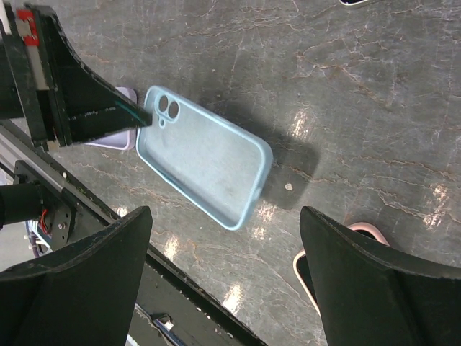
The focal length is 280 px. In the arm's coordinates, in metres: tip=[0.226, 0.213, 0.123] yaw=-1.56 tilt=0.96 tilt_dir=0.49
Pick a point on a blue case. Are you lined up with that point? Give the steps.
Blue case: at (212, 160)
Going straight down, the gripper lands at: (297, 191)
Offset right in the image ≈ -0.057 m
Offset up in the image ≈ 0.027 m
Image right, in the arm's axes = (cos(yaw), sin(yaw)) = (cos(-1.56), sin(-1.56)) = (0.011, -1.000)
Image up, in the arm's axes = (-sin(yaw), cos(yaw)) = (1.000, 0.011)
Move = offset right × image right + offset up × image up = -0.057 × (0.011, -1.000) + 0.027 × (1.000, 0.011) = (0.026, 0.057) m
New position = tip + move = (0.226, 0.213) + (0.026, 0.057) = (0.252, 0.270) m
Distance to move = √(0.026² + 0.057²) = 0.063 m
Lined up (within 0.02 m)? 0.063 ≥ 0.02, so no
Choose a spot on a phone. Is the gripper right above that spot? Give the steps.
Phone: at (300, 262)
Going straight down, the gripper lands at: (297, 191)
Offset right in the image ≈ 0.006 m
Offset up in the image ≈ -0.058 m
Image right, in the arm's axes = (cos(yaw), sin(yaw)) = (cos(-1.56), sin(-1.56)) = (0.011, -1.000)
Image up, in the arm's axes = (-sin(yaw), cos(yaw)) = (1.000, 0.011)
Move = offset right × image right + offset up × image up = 0.006 × (0.011, -1.000) + (-0.058) × (1.000, 0.011) = (-0.058, -0.007) m
New position = tip + move = (0.226, 0.213) + (-0.058, -0.007) = (0.168, 0.206) m
Distance to move = √((-0.058)² + (-0.007)²) = 0.058 m
Lined up (within 0.02 m)? 0.058 ≥ 0.02, so no
